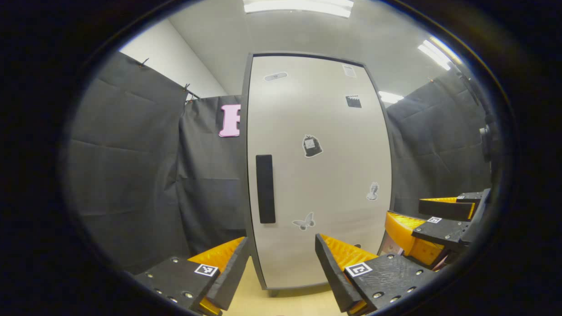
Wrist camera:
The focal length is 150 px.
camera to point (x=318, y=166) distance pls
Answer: 317 millimetres.
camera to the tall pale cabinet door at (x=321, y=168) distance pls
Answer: 317 millimetres.
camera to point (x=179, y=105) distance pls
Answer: 1059 millimetres.
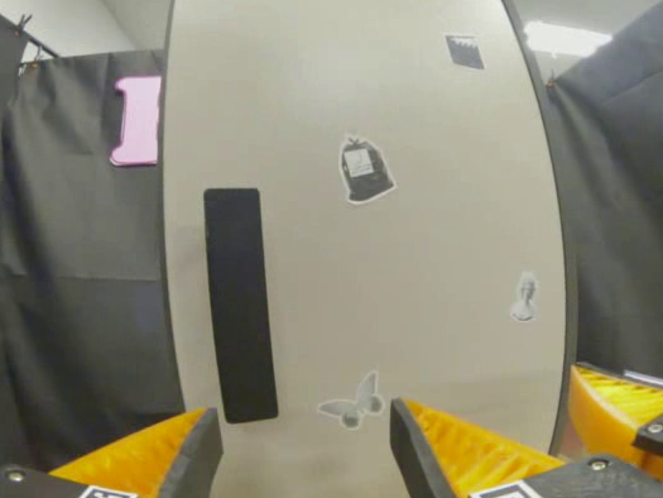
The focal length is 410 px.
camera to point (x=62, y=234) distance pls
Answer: 251 millimetres.
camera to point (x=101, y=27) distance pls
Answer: 566 millimetres.
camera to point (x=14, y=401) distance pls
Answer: 218 millimetres.
